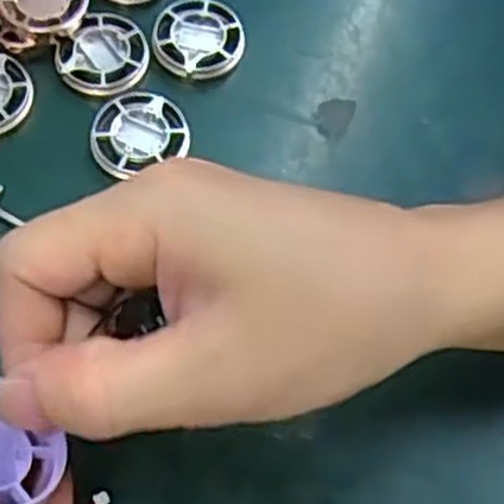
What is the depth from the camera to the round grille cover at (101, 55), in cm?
38.6
